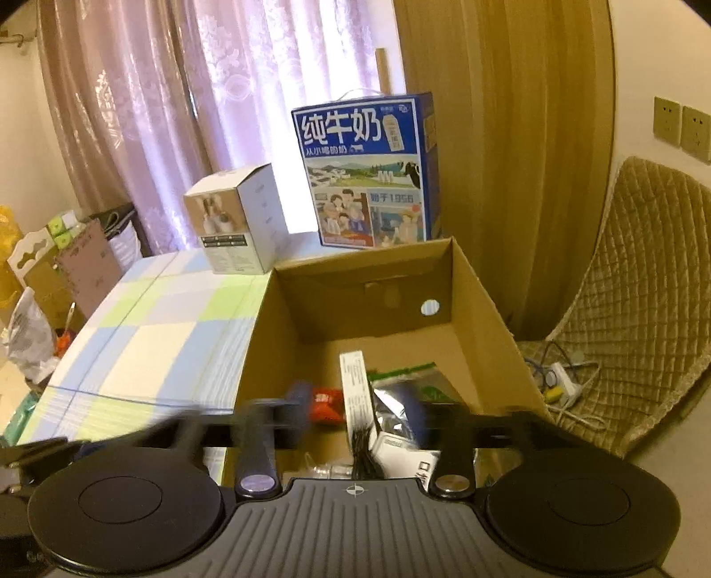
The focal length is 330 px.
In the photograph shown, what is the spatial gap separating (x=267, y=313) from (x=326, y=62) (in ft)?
4.088

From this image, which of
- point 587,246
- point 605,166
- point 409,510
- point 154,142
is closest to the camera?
point 409,510

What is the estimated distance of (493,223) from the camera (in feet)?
2.245

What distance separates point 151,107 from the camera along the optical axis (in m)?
1.126

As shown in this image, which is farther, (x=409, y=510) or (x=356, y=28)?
(x=356, y=28)

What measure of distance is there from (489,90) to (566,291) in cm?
58.0

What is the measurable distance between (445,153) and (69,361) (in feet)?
2.880

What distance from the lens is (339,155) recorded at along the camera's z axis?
0.507m

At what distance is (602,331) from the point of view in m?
0.599

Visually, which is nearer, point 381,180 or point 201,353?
point 201,353

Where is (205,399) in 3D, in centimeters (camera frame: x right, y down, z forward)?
(-19.5, 11.9, 39.7)

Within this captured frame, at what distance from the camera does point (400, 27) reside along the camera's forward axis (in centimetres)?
43.7

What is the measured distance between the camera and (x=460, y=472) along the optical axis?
0.060 m

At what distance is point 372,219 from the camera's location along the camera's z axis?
0.564 metres

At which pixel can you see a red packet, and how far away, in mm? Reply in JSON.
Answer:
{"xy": [326, 403], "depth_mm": 334}

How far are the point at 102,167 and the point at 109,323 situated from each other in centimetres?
140.2

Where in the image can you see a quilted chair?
(644, 289)

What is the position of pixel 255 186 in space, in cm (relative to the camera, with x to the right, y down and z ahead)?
(-17.4, -21.5, 54.7)

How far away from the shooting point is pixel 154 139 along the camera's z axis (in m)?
1.228
